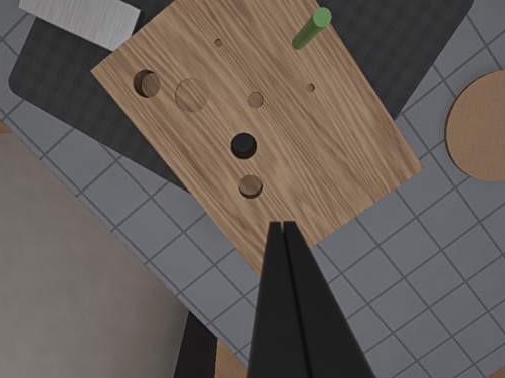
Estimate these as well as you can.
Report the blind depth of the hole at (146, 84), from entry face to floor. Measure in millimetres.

23 millimetres

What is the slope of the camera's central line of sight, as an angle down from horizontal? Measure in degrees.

77°

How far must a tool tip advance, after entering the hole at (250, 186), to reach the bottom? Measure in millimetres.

13 millimetres

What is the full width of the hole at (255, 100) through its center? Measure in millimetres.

12 millimetres

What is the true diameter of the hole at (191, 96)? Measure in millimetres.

25 millimetres

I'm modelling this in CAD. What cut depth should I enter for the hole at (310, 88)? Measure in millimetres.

5 millimetres

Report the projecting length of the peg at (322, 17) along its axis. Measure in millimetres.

68 millimetres

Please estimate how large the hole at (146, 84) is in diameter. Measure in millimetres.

20 millimetres

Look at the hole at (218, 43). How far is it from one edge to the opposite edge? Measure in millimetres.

6 millimetres

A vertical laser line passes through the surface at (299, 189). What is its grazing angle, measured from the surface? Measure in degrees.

90°

